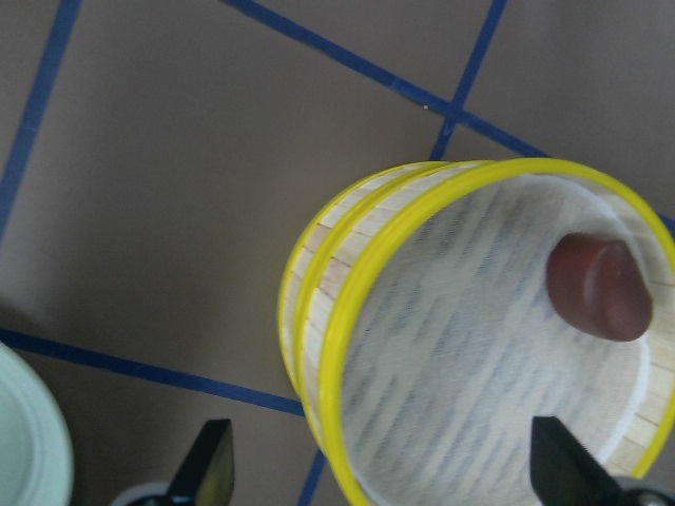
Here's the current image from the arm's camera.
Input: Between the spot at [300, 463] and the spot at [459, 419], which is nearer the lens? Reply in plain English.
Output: In this photo, of the spot at [459, 419] and the spot at [300, 463], the one closer to the camera is the spot at [459, 419].
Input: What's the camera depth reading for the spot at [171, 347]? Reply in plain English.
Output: The spot at [171, 347] has a depth from the camera of 31.5 cm.
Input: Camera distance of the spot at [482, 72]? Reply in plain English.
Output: The scene depth at the spot at [482, 72] is 35.4 cm.
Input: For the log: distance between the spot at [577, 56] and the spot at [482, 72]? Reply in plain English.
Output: A string stretched from the spot at [577, 56] to the spot at [482, 72] would measure 8.6 cm.
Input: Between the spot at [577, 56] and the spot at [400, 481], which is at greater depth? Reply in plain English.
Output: When the spot at [577, 56] and the spot at [400, 481] are compared by camera distance, the farther is the spot at [577, 56].
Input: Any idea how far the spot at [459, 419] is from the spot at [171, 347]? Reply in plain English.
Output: The direct distance between the spot at [459, 419] and the spot at [171, 347] works out to 18.5 cm.
